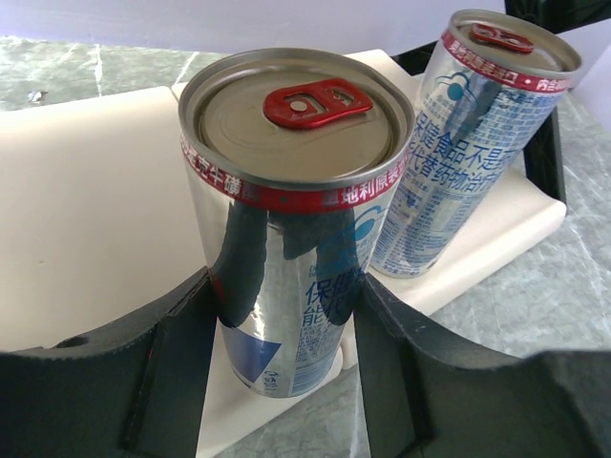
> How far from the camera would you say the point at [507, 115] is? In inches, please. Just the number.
5.6
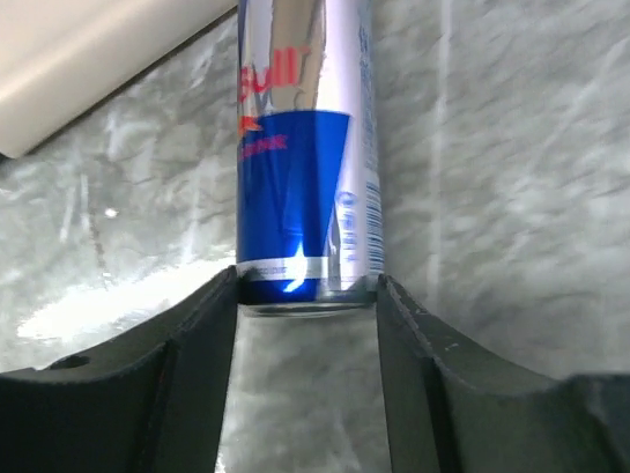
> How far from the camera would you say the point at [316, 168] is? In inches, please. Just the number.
5.8
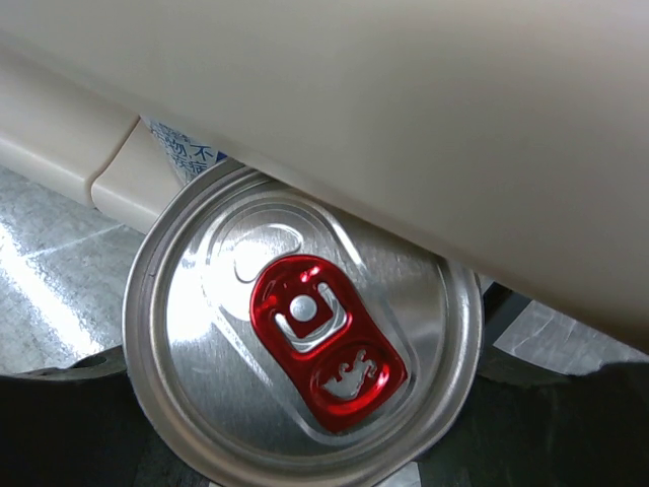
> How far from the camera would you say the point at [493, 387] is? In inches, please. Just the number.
1.3
